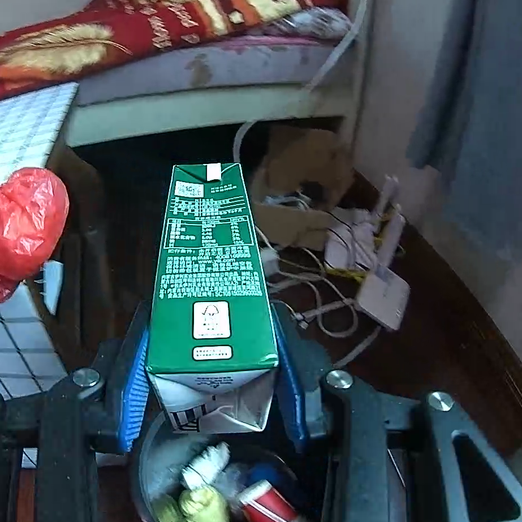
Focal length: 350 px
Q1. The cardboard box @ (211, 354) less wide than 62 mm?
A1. Yes.

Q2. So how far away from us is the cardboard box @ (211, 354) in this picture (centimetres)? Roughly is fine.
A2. About 9 cm.

